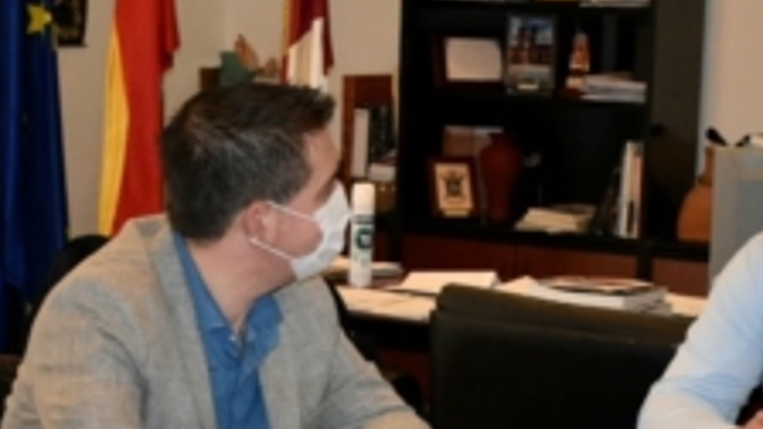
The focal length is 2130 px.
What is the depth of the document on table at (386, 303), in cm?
455.9
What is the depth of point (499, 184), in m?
6.695
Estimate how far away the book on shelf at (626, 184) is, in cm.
646.1
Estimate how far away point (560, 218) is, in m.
6.605
